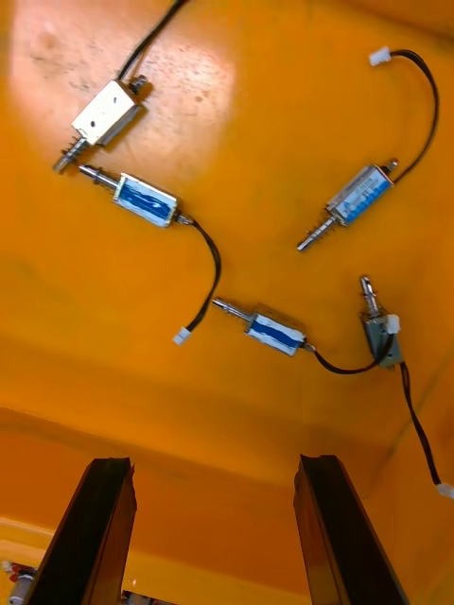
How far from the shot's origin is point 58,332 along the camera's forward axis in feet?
0.724

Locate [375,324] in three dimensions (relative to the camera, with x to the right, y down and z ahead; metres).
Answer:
(0.082, 0.016, 0.193)

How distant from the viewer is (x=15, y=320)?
0.219m

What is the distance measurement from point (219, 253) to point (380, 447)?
163mm

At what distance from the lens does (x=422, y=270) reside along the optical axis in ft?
0.655

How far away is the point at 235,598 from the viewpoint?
193mm

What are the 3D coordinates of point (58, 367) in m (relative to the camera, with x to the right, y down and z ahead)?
(-0.099, 0.046, 0.228)

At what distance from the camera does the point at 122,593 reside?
0.268 m

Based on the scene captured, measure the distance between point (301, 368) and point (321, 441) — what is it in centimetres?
5.6

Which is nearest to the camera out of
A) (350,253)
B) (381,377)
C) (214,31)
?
(214,31)

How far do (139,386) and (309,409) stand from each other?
10.7 cm

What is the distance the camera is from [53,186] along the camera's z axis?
0.635 ft

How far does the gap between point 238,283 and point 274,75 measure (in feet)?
0.341

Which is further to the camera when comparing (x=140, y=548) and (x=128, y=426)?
(x=128, y=426)

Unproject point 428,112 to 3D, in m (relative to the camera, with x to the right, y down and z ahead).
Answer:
(0.101, -0.087, 0.177)

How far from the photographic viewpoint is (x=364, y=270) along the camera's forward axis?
0.201 meters

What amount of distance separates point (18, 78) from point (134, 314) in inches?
5.17

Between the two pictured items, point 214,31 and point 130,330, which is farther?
point 130,330

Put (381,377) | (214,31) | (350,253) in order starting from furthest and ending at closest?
(381,377), (350,253), (214,31)

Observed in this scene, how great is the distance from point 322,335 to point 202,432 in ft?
0.324

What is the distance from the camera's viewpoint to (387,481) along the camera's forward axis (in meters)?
0.238

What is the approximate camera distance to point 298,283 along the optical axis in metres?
0.205
